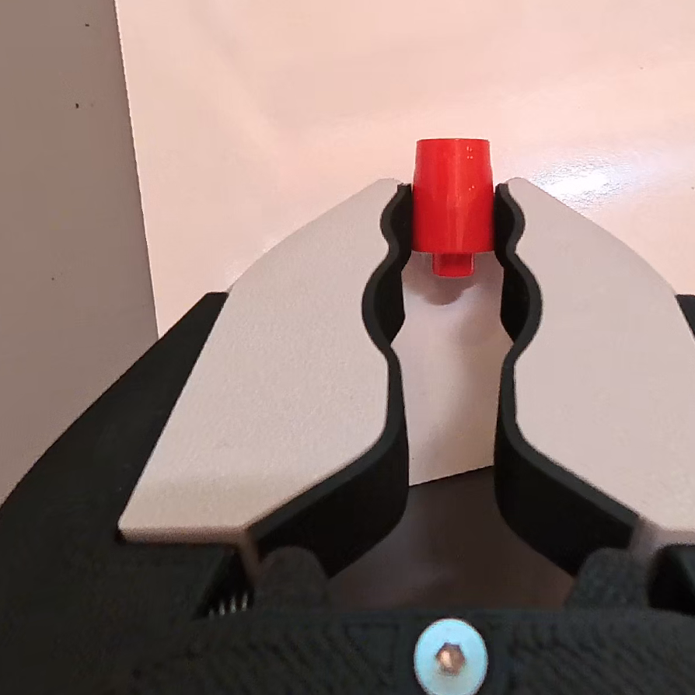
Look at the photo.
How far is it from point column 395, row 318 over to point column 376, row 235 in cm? My estimate is 1.5 centimeters.
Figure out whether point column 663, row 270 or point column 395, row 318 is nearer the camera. Going with point column 395, row 318.
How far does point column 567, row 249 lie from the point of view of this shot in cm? About 9.8 centimeters.
